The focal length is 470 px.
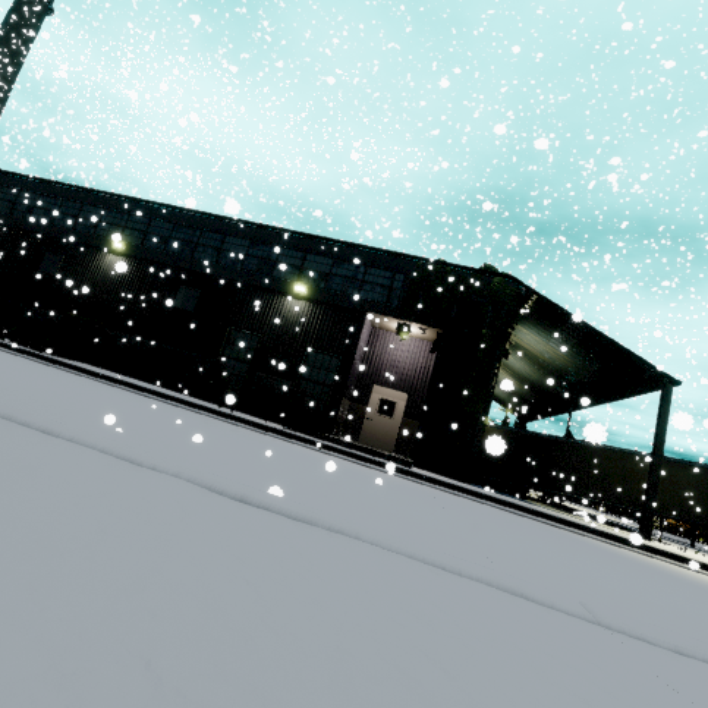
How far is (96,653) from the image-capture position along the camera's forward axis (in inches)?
41.5

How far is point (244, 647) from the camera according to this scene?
127cm

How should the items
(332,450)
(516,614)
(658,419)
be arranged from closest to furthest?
(516,614) → (332,450) → (658,419)

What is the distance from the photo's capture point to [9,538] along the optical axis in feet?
4.70

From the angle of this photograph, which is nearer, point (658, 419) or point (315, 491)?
point (315, 491)

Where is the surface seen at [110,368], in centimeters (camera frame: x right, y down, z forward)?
(-1048, 59, 1971)

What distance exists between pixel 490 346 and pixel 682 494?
14.0 metres

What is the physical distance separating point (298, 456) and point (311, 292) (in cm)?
996

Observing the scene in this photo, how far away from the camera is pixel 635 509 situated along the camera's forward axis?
77.6 feet

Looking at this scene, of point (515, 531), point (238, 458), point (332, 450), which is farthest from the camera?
point (332, 450)

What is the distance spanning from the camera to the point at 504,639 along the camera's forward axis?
2.02 metres

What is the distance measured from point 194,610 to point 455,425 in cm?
918

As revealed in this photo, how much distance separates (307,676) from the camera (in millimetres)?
1230

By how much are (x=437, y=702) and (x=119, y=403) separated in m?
9.95

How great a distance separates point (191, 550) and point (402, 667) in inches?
34.8

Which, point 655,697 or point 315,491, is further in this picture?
point 315,491

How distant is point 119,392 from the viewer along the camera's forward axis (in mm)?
13268

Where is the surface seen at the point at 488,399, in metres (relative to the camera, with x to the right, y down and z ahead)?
(4.80, 1.58, 17.30)

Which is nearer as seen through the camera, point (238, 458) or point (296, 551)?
point (296, 551)

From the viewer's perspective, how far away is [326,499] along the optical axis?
19.1 ft

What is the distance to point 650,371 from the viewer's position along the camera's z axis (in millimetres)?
17075

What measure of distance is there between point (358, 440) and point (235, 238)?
10.3 meters

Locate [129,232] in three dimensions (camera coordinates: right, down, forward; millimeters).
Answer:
(-10514, -5711, 21093)
